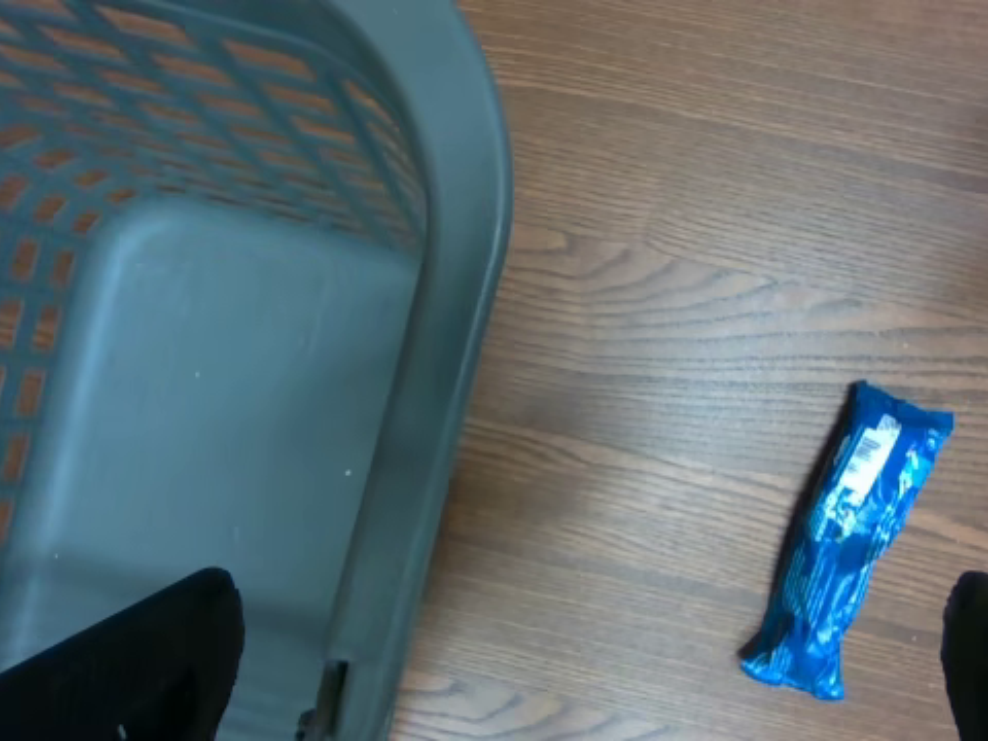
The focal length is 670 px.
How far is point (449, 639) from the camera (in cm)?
41.5
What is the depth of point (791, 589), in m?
0.40
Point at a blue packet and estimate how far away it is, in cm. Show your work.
Location: (894, 433)
Edge pixels: (787, 683), (903, 401)
Size in pixels = sqrt((903 - 787)^2 + (683 - 401)^2) = 305 px
True size ≈ 18.0 cm
Depth = focal length * true size / size in pixels = 670 * 18.0 / 305 = 39.5 cm
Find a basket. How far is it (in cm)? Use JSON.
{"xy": [303, 171], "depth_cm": 30.2}
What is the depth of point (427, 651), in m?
0.41
